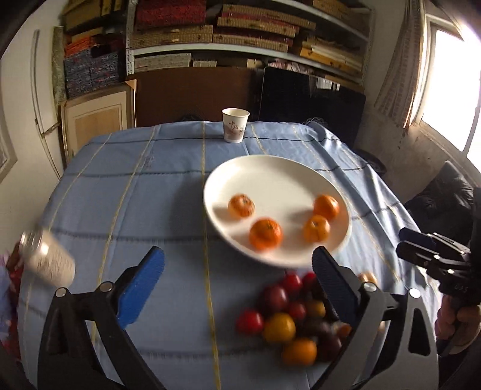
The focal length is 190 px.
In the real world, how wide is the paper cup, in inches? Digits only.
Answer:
2.3
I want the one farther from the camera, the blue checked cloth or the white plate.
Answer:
white plate
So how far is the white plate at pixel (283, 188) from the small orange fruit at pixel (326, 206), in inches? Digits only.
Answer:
4.1
